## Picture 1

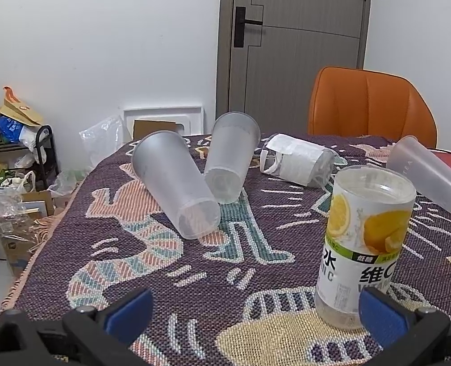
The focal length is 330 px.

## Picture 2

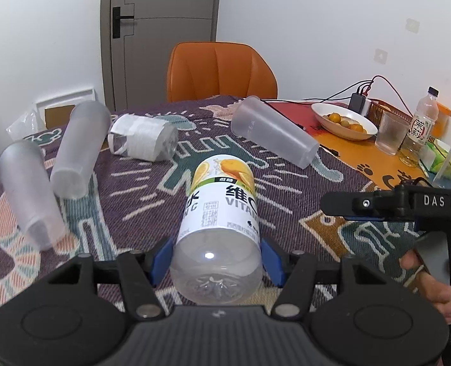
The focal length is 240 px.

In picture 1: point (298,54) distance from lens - 179.0 centimetres
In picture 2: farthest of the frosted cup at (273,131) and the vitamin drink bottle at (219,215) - the frosted cup
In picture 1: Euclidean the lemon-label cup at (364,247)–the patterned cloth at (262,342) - 11.4 centimetres
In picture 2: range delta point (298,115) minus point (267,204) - 33.4 centimetres
